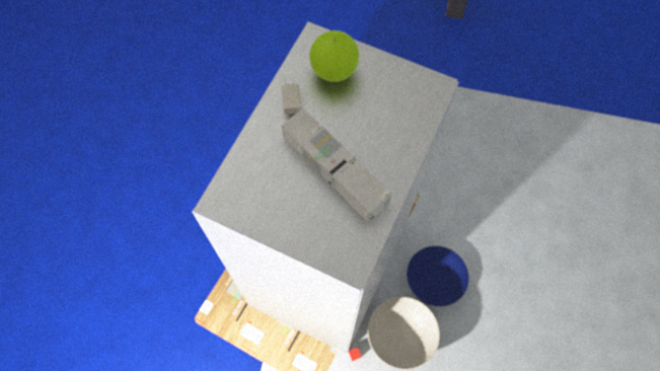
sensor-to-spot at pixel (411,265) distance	1.5 meters
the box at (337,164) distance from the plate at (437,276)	0.8 meters
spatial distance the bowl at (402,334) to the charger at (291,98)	0.8 meters
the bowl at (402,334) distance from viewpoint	1.5 meters
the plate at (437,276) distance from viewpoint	1.5 meters
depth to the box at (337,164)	0.9 meters
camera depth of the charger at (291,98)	0.9 meters
